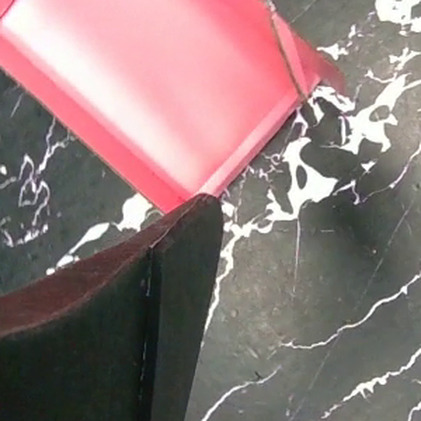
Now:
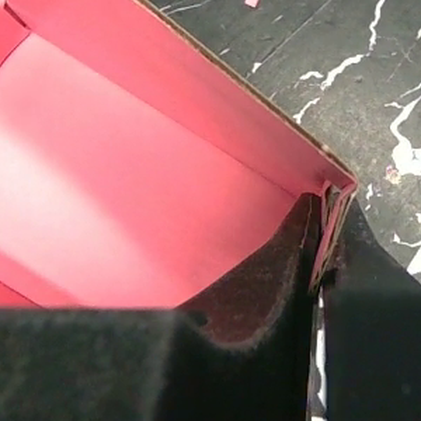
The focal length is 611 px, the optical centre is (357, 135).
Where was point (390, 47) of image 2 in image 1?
out of view
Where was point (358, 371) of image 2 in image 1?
on the gripper
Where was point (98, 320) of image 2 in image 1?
on the gripper
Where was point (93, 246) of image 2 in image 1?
[122, 43]
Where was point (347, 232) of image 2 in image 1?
on the gripper
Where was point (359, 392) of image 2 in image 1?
on the gripper
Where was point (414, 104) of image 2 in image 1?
out of view
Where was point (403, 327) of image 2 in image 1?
on the gripper
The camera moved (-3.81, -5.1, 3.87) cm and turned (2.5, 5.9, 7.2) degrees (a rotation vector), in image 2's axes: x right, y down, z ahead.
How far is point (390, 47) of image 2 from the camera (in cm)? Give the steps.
Same point in image 1: out of view, so can't triangulate
Depth ≈ 22.5 cm
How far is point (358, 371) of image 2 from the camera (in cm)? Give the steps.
Same point in image 1: it moves with the camera, so can't triangulate
Depth ≈ 3.1 cm
